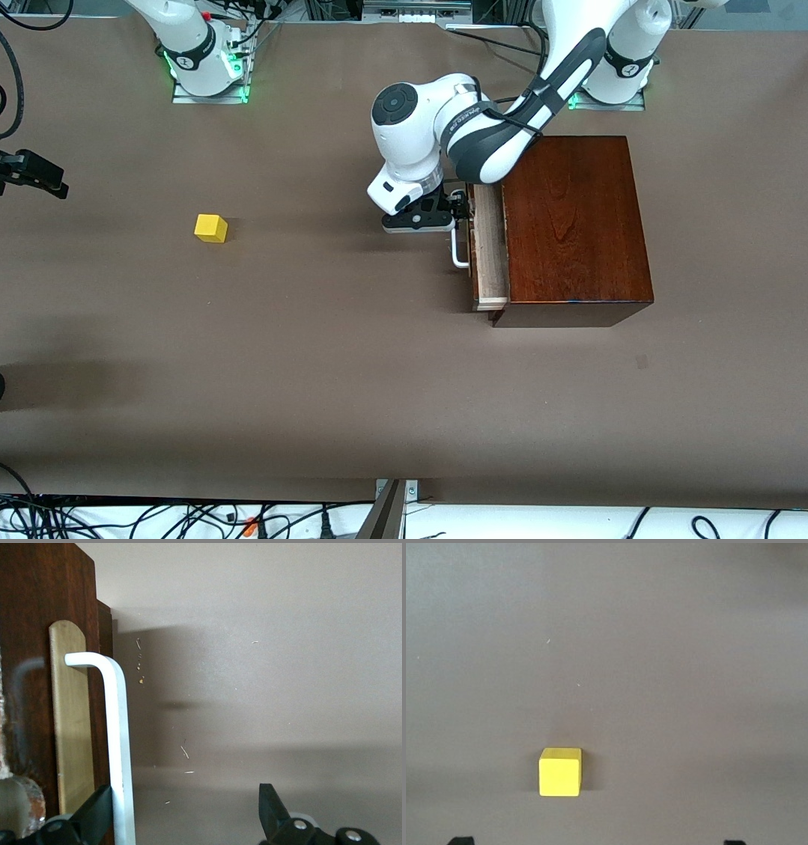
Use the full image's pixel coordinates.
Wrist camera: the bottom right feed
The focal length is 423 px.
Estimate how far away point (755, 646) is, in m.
0.542
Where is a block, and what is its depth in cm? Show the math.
Pixel: (559, 772)
Edges: (559, 748), (559, 796)
Size in pixels = 796 - 748 = 48 px
Physical size ≈ 6.2 cm
Depth = focal length × physical size / size in pixels = 423 × 6.2 / 48 = 54.6 cm
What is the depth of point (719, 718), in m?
0.561
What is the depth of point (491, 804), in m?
0.586
